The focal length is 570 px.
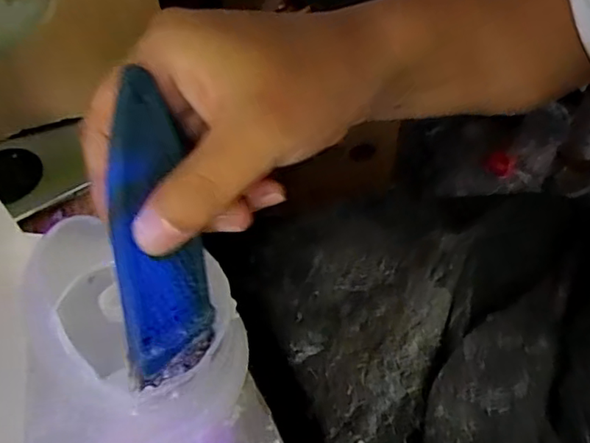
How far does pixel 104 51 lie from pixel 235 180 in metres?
0.209

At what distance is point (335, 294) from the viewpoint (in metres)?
0.444

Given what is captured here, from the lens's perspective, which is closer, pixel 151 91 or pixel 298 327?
pixel 151 91

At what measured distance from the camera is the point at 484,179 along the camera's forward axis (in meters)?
1.111

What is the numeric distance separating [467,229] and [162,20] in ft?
0.926

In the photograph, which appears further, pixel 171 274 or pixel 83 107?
pixel 83 107

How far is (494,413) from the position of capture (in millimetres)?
338

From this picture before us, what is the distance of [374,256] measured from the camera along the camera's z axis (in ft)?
1.498

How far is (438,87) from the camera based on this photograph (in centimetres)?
28.8

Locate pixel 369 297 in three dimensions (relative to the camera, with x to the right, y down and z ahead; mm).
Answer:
(57, 58, 438)

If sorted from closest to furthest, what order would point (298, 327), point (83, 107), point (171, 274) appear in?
point (171, 274) < point (83, 107) < point (298, 327)

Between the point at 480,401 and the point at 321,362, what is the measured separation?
123mm

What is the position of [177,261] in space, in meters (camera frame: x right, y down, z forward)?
(-0.048, 0.016, 0.232)

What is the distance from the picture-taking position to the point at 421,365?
1.271 ft

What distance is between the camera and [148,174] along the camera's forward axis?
21.4 cm

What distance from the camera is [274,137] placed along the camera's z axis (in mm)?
210

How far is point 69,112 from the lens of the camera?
39.4 centimetres

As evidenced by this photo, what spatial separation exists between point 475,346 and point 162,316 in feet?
0.729

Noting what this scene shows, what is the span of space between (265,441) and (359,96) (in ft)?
0.577

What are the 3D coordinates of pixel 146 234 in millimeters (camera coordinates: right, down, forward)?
(-55, 5, 213)

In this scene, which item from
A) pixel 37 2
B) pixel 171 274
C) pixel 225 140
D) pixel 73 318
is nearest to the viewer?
pixel 225 140

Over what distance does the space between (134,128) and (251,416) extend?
165 millimetres
